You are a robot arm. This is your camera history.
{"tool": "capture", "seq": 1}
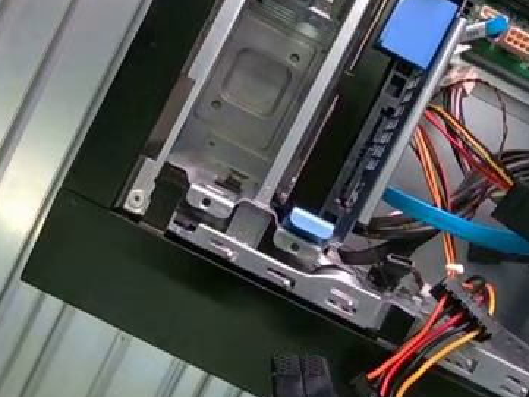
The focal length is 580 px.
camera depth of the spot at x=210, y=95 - 14.2 in.
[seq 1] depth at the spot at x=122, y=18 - 14.2 in.
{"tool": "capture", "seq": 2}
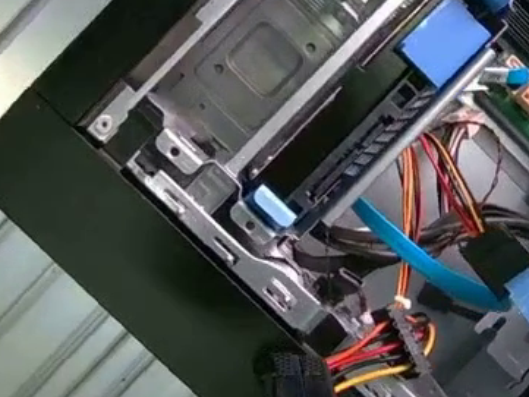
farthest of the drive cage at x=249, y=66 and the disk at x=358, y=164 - The drive cage.
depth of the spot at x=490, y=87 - 13.4 in.
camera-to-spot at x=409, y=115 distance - 8.2 in.
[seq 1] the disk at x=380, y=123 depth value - 8.4 in.
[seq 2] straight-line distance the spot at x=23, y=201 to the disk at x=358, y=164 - 4.5 in.
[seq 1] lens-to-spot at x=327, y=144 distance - 8.4 in.
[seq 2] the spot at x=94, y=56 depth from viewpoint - 7.0 in.
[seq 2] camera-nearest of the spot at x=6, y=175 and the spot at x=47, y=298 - The spot at x=6, y=175.
